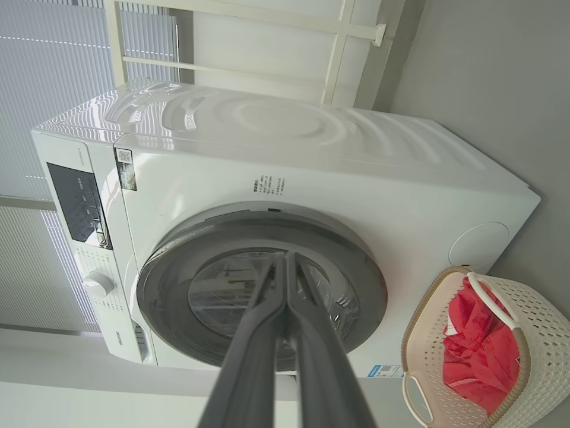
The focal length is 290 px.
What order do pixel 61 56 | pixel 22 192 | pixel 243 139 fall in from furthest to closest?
pixel 22 192 > pixel 61 56 > pixel 243 139

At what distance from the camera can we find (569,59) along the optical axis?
50.4 cm

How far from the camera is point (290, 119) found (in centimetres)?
67.0

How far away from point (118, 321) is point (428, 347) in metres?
0.693

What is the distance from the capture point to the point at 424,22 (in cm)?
100.9

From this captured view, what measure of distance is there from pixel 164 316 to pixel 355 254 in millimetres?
387

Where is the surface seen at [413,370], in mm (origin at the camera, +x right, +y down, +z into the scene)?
(272, 331, 599)

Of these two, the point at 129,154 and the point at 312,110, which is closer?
the point at 129,154

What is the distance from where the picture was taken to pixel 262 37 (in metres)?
1.253

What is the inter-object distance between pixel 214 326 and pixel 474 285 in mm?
519

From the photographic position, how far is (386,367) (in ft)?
2.396

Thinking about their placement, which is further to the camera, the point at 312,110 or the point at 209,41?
the point at 209,41

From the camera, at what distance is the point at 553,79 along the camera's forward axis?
1.742 feet

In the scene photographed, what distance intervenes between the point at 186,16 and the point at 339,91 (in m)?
0.699

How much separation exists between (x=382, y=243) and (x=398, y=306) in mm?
180

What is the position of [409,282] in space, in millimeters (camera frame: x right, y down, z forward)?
(244, 135, 574)

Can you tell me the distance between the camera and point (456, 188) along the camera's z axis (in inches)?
18.63

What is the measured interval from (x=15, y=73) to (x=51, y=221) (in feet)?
2.395

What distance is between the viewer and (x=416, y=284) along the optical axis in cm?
57.8

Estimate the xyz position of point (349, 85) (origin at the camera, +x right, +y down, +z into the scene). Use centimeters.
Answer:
(27.9, -56.1, 133.6)

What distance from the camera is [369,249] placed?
52.8 cm

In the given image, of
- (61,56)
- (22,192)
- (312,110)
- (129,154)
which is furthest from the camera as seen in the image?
(22,192)

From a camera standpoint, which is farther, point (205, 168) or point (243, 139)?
point (243, 139)
